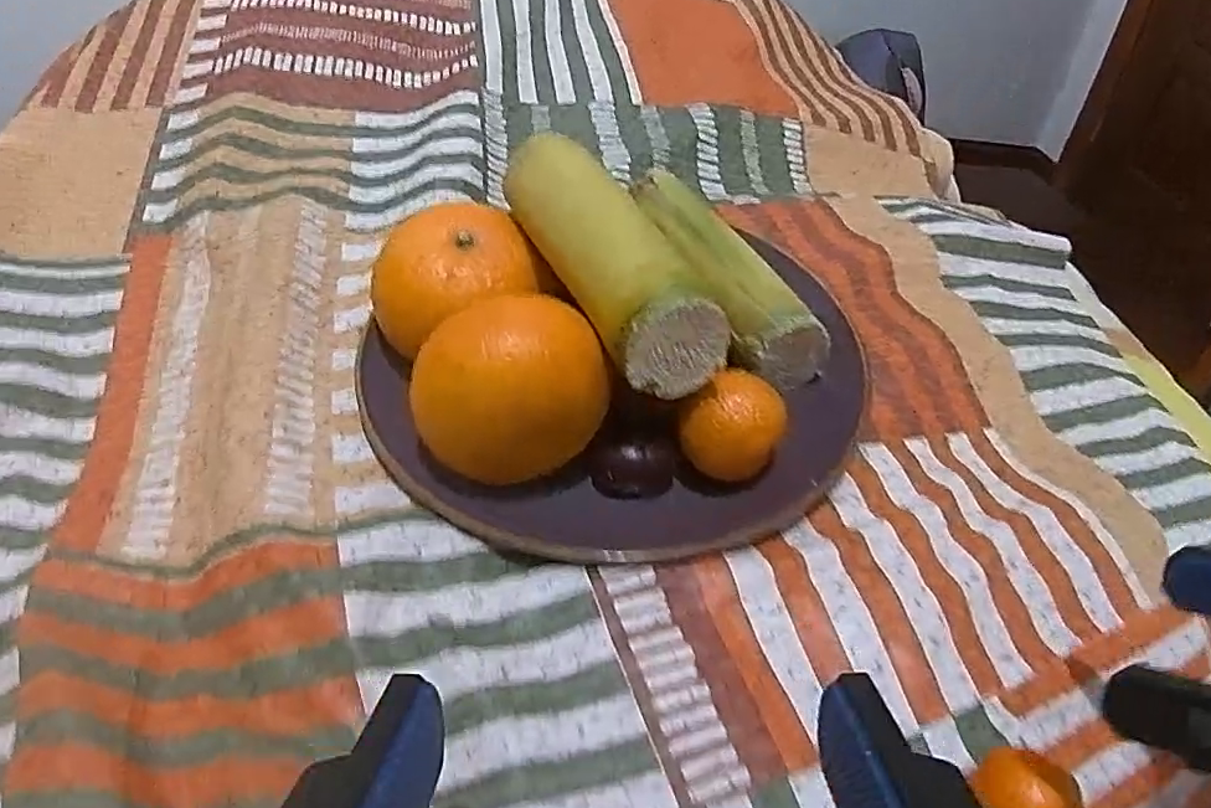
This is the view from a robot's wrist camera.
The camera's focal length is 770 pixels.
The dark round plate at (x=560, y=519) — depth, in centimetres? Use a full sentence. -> The estimated depth of the dark round plate at (x=560, y=519) from the camera is 24.1 cm.
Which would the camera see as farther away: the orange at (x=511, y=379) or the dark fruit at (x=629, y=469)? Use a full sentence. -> Between the orange at (x=511, y=379) and the dark fruit at (x=629, y=469), the one lying at greater depth is the dark fruit.
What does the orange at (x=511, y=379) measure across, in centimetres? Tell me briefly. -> The orange at (x=511, y=379) has a width of 6.0 cm.
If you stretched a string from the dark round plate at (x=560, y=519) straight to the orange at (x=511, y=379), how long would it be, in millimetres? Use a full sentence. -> The 3D distance between the dark round plate at (x=560, y=519) and the orange at (x=511, y=379) comes to 49 mm.
